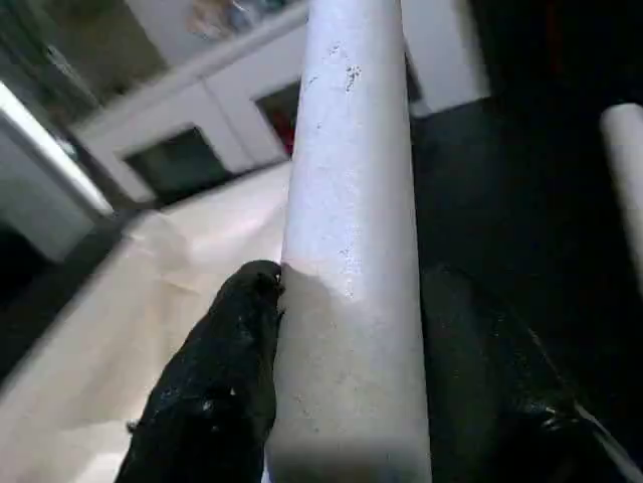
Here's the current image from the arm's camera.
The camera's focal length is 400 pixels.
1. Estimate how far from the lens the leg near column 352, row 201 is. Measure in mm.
100 millimetres.
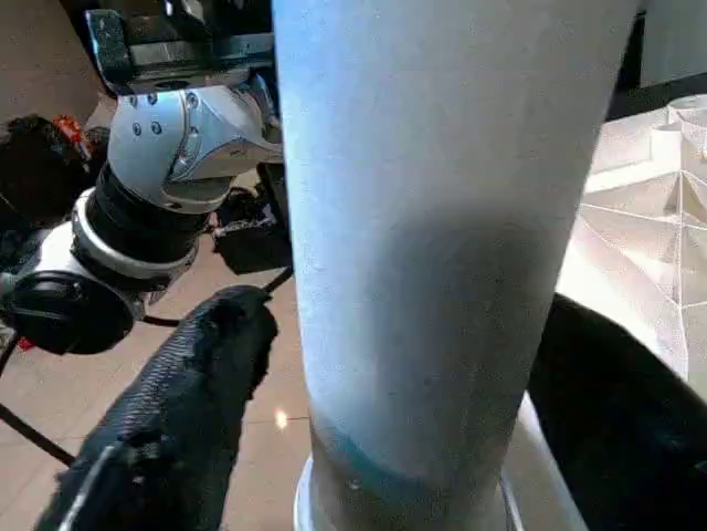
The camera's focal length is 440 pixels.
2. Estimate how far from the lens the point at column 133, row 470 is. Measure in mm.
50 millimetres.
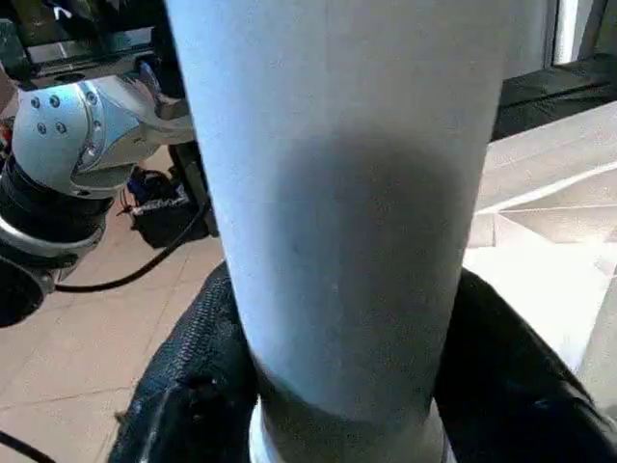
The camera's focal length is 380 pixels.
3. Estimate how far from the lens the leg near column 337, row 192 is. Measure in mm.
47 millimetres.
